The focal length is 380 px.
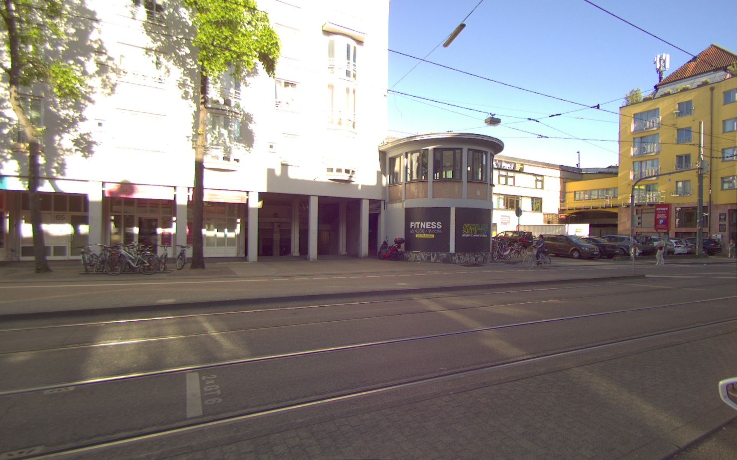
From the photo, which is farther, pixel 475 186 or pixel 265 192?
pixel 265 192

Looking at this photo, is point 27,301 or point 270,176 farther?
point 270,176

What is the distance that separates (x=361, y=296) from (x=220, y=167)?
499 inches

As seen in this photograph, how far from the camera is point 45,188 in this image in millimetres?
15350

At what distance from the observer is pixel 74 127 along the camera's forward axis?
51.4ft

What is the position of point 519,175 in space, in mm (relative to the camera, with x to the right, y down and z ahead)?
(19527, -7252, 49916)

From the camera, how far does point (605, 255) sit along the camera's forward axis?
26.3 meters

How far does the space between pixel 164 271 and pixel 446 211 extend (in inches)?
533

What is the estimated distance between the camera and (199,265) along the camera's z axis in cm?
1505

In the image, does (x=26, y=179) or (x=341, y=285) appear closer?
(x=341, y=285)

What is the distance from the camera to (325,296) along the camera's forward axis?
895 cm

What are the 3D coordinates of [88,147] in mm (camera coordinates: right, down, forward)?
(-11892, -3451, 15909)

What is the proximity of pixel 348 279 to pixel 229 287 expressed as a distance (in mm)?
3807

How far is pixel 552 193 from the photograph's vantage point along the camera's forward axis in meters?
52.6

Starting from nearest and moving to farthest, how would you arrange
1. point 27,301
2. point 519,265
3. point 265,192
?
point 27,301 < point 519,265 < point 265,192

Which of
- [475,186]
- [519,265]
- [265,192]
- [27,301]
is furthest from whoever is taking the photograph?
[265,192]

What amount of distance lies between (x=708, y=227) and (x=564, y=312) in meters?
43.5

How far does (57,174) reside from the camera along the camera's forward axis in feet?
50.5

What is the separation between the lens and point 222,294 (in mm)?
8411

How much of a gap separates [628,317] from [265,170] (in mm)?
16902

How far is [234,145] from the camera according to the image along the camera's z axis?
1885cm

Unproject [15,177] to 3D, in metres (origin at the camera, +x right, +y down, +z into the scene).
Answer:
(-14.01, -2.09, 14.89)

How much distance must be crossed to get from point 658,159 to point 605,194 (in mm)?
7108
